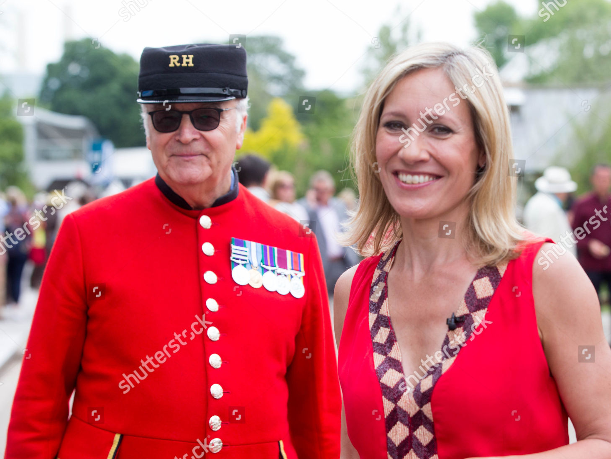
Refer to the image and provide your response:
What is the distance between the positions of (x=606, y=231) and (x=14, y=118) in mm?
25538

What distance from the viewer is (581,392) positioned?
1.70 m

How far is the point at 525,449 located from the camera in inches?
68.4

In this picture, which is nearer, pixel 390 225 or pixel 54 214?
pixel 390 225

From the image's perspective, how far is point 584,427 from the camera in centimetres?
171

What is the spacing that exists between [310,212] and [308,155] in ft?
62.7

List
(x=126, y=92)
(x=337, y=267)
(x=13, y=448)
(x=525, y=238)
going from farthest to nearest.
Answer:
(x=126, y=92) > (x=337, y=267) > (x=13, y=448) > (x=525, y=238)

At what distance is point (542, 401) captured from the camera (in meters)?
1.73

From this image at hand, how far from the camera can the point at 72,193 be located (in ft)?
32.9

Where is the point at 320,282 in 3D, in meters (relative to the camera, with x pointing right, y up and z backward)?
(0.06, -0.21, -2.65)

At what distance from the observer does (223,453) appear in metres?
2.24

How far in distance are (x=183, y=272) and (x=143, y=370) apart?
0.37 metres

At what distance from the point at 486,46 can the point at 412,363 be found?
1128mm

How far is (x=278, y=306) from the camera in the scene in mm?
2456

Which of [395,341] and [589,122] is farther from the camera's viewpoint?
[589,122]

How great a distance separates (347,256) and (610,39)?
31.4 m

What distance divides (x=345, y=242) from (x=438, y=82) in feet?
2.26

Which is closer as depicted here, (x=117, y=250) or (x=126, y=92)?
(x=117, y=250)

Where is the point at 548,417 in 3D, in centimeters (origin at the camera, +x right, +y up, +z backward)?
(63, -48, -174)

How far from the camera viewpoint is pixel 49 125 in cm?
5211

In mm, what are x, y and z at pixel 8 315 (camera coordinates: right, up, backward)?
(-4741, -1379, -10788)

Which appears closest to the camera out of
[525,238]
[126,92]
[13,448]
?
[525,238]

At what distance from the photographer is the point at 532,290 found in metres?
1.76
